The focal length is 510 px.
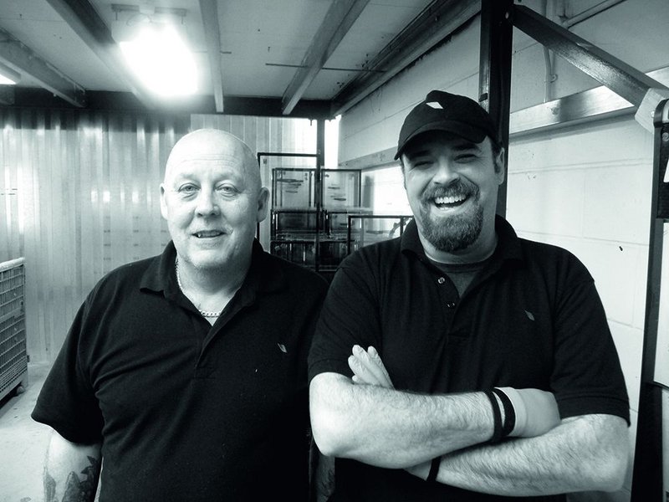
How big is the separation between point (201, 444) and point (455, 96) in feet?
3.63

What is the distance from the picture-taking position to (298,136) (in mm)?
5594

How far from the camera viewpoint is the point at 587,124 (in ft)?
6.05

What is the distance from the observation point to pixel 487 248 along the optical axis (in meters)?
1.32

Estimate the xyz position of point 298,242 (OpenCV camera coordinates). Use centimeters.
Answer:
(-28, -7, 408)

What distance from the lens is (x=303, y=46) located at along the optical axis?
3570mm

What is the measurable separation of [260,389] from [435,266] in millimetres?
547

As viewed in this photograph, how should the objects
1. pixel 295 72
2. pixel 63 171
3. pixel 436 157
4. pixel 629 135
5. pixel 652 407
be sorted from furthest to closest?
pixel 63 171
pixel 295 72
pixel 629 135
pixel 436 157
pixel 652 407

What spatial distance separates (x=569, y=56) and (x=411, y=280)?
2.98 feet

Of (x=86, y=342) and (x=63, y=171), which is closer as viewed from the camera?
(x=86, y=342)

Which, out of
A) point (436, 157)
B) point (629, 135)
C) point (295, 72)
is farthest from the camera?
point (295, 72)

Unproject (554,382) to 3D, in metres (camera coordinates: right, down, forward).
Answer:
(0.50, 0.30, 1.16)

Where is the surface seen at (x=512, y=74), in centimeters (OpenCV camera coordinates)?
(81, -80, 233)

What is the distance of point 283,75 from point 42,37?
1.82 m

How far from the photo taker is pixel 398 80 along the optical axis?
384 cm

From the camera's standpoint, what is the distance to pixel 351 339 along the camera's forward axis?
1238 mm

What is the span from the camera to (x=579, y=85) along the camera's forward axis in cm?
188

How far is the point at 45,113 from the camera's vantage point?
5.26m

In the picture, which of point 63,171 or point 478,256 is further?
point 63,171

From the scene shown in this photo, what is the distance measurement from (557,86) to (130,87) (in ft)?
11.1

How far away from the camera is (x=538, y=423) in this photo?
108cm

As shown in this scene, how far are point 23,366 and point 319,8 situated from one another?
4.05 meters

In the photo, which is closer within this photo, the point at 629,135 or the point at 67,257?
the point at 629,135
